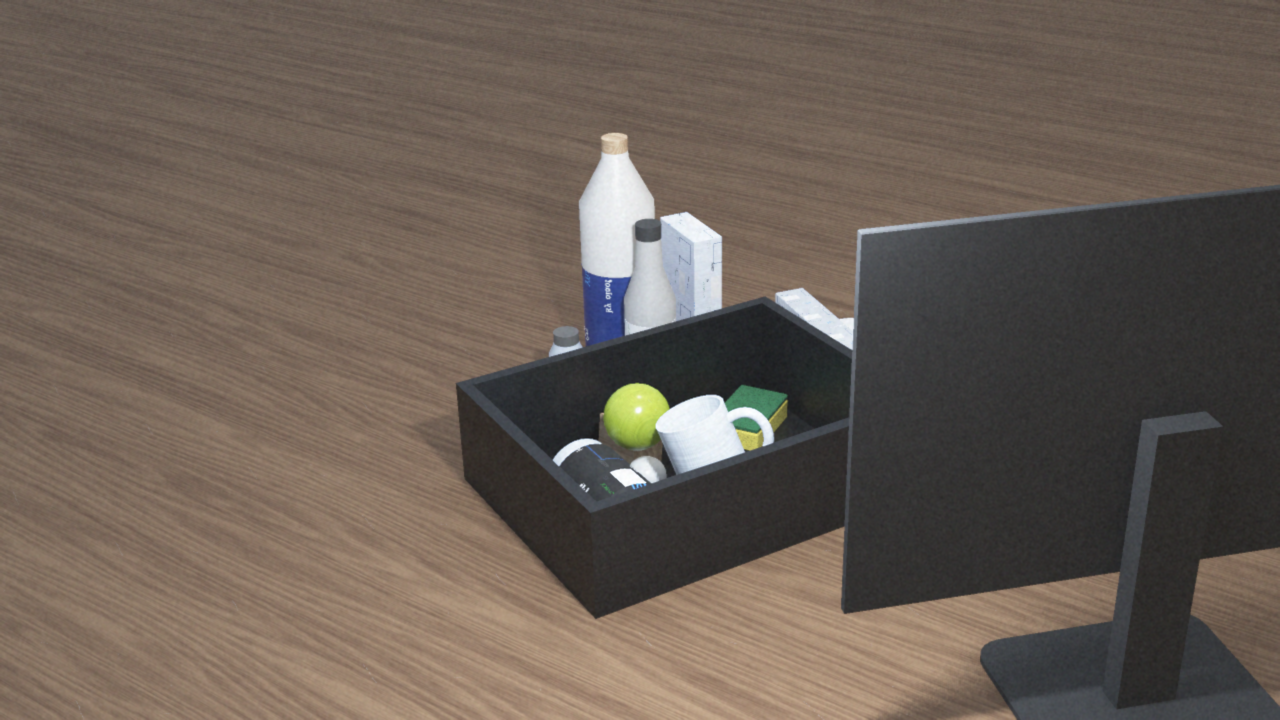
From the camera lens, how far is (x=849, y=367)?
164.5 centimetres

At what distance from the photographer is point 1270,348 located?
1.182 m

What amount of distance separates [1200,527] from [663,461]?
63.2cm

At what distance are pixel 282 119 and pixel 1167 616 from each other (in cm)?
202.9

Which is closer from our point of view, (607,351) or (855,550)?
(855,550)

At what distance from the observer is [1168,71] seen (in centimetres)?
295.0

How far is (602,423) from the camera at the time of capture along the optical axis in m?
1.673

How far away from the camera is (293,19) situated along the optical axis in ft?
11.410

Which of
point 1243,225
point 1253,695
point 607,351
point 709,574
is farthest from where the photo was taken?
point 607,351

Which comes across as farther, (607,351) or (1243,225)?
(607,351)

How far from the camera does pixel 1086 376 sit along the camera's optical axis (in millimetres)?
1157

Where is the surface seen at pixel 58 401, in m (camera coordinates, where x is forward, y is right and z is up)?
(1.849, -0.713, -0.051)

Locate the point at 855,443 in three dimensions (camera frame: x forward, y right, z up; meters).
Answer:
(1.140, 0.163, -0.063)

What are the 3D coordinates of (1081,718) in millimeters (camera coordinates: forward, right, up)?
(1278, 374, -304)

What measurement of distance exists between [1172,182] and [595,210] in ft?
3.741

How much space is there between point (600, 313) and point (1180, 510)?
2.543ft

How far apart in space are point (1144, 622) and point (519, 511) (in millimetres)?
617

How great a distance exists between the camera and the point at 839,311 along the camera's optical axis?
2.022 m

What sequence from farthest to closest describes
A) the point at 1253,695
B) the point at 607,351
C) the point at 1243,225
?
the point at 607,351
the point at 1253,695
the point at 1243,225

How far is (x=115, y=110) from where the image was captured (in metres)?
2.894

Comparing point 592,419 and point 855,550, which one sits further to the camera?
point 592,419

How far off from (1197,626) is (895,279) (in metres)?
0.539

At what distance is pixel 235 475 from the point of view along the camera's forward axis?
1684 mm
